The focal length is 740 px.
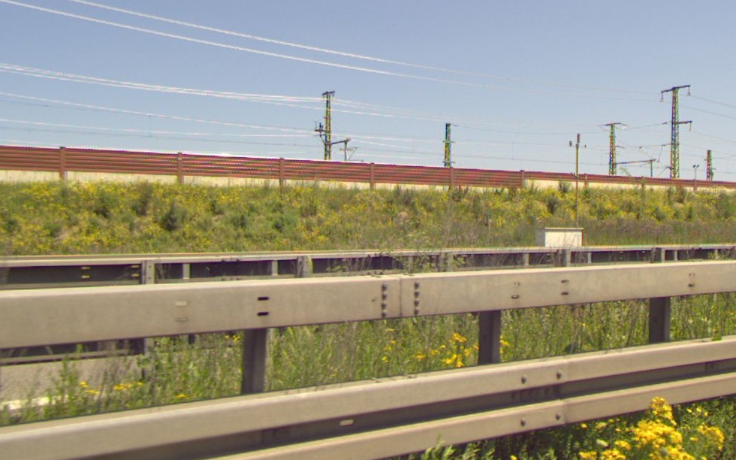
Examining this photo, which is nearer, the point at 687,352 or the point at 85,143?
the point at 687,352

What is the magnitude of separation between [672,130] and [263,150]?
146 feet

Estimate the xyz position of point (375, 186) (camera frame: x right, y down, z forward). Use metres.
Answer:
(0.43, -2.13, 37.26)

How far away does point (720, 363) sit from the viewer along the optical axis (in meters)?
4.19

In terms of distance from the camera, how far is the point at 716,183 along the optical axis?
4792 cm

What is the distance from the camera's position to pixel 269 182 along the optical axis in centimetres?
3577

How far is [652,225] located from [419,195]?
485 inches

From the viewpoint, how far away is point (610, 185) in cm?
4439

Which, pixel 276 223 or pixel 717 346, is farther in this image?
pixel 276 223

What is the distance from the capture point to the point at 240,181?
3519cm

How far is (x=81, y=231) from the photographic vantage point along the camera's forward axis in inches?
1108

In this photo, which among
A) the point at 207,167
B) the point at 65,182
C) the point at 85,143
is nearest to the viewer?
the point at 65,182

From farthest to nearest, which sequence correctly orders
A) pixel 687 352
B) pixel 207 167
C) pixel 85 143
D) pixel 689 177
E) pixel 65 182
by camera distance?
pixel 689 177, pixel 207 167, pixel 85 143, pixel 65 182, pixel 687 352

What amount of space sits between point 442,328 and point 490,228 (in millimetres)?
29209

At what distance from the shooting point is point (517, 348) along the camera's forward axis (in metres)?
4.49

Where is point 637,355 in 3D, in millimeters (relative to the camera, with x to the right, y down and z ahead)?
(1413, 632, 3814)

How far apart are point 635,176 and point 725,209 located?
655cm

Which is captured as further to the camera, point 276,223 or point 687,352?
point 276,223

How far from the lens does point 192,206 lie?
31847mm

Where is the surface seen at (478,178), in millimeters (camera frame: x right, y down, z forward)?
(6471, -2878, 42555)

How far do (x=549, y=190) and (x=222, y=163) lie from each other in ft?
58.5

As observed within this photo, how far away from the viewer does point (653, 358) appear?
3841mm

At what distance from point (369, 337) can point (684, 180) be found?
1983 inches
